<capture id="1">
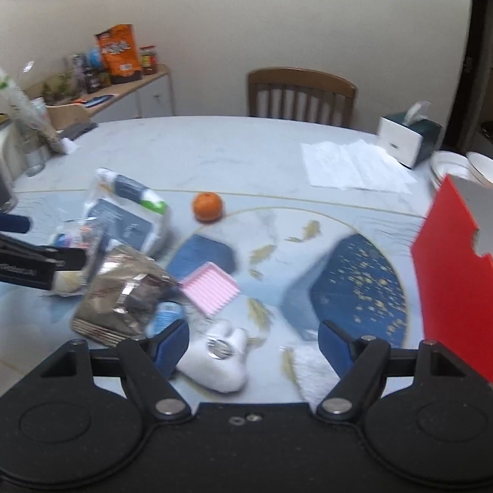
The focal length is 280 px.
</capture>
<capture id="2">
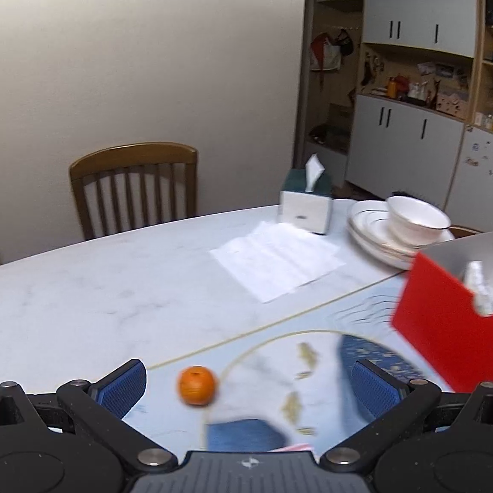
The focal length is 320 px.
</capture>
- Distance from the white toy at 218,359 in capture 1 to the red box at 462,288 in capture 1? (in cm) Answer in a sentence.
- They're about 19.6 centimeters apart.
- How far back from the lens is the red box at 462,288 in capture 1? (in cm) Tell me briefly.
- Somewhere near 17.9 centimeters.
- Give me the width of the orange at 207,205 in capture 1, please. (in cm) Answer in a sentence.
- I'd say 3.6 centimeters.
